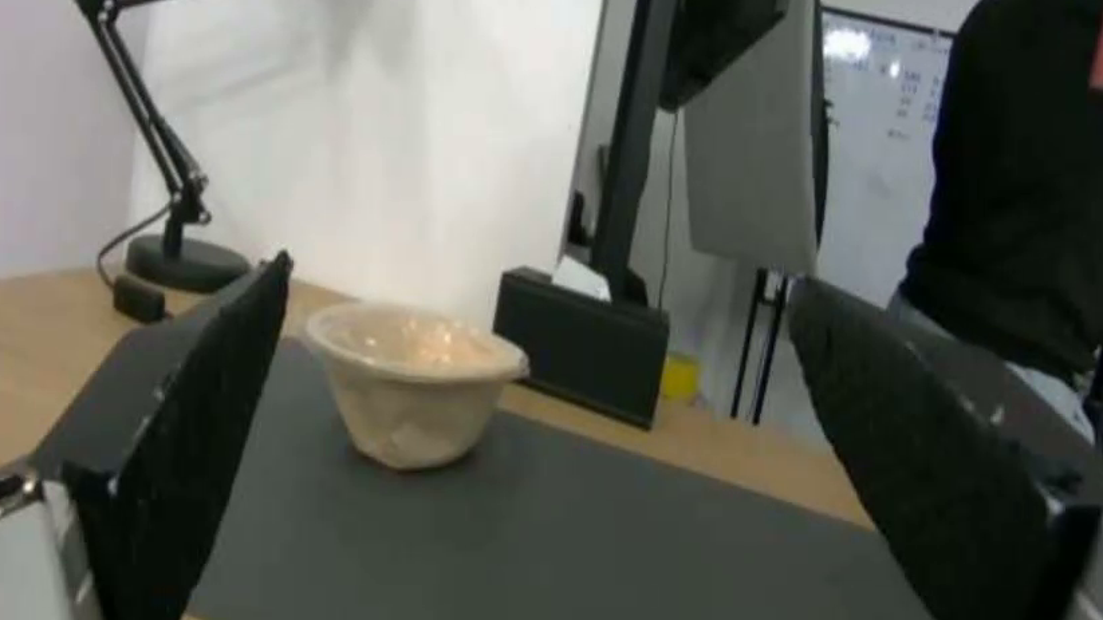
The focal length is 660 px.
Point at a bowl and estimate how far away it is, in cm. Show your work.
Pixel: (413, 383)
Endpoints: (318, 353), (489, 419)
Span in pixels = sqrt((489 - 318)^2 + (419 - 353)^2) = 183 px
Real span: about 13.4 cm
Distance from the camera = focal length * real span / span in pixels = 660 * 13.4 / 183 = 48.3 cm
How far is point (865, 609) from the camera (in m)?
0.48
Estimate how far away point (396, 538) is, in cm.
40.7
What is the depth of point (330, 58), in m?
0.97
